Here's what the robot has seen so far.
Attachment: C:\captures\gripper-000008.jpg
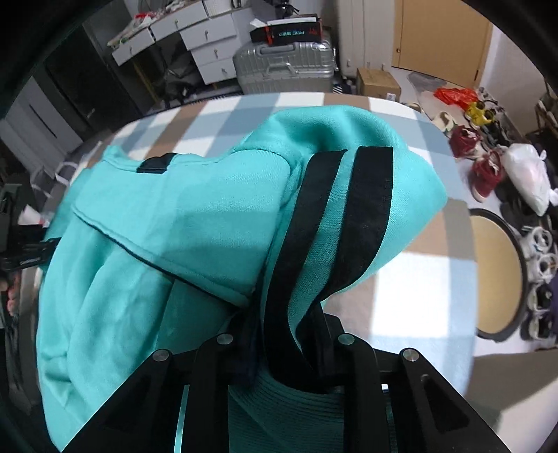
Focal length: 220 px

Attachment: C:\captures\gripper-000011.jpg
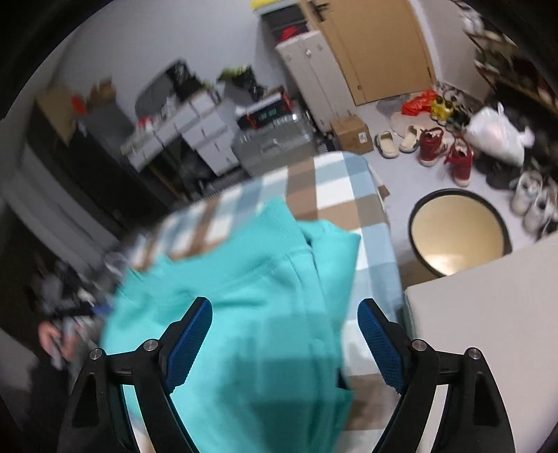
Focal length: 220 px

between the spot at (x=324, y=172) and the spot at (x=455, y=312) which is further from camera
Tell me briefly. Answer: Probably the spot at (x=324, y=172).
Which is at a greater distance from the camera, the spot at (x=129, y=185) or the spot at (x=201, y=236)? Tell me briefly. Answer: The farther one is the spot at (x=129, y=185).
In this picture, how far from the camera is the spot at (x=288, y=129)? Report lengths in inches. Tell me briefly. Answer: It's about 40.2 inches away.
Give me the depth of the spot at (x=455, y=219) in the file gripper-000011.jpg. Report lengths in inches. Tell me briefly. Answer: Its depth is about 14.1 inches.
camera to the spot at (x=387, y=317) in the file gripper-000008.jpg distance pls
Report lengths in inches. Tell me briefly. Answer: It's roughly 5.0 inches from the lens.
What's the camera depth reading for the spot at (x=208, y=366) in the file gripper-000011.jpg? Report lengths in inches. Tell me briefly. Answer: Around 8.5 inches.
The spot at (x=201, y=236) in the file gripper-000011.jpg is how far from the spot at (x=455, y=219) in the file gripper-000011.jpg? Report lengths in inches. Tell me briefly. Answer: Close to 22.4 inches.
